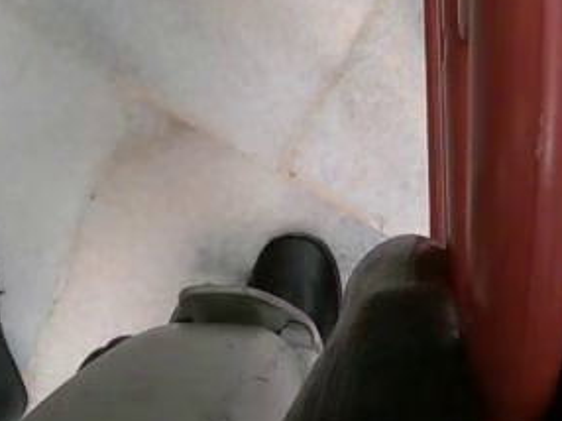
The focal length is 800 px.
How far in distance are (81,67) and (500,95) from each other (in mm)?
605

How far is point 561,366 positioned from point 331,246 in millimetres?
567

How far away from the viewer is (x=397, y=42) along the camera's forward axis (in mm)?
614

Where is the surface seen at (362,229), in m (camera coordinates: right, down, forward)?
(0.065, 0.015, 0.625)

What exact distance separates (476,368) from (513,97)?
21 mm

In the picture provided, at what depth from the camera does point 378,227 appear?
624mm

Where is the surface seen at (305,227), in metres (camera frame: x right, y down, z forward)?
(0.020, 0.014, 0.628)

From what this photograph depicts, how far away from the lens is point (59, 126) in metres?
0.638

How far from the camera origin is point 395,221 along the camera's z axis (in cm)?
62.2

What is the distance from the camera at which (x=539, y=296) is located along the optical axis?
59 mm

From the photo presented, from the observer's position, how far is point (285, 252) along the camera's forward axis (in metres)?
0.610

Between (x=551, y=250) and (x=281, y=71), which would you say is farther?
(x=281, y=71)

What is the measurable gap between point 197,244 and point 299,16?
0.190 metres

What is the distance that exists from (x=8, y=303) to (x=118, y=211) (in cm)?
11.6

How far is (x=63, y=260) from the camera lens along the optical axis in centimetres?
64.5

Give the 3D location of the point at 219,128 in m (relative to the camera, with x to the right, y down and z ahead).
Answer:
(-0.045, -0.061, 0.628)

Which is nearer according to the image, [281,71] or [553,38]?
[553,38]

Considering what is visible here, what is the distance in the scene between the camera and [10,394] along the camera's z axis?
2.142 feet

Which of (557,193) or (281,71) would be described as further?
(281,71)

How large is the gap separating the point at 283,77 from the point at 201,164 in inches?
3.59

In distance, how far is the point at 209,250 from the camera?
635 mm
